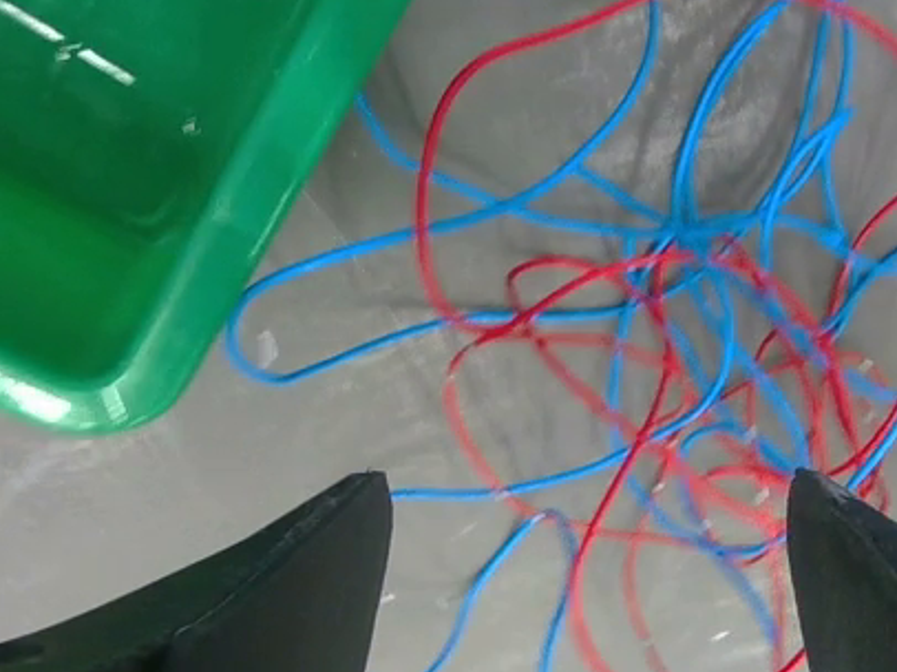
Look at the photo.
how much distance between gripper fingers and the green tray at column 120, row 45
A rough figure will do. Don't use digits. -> Thirteen centimetres
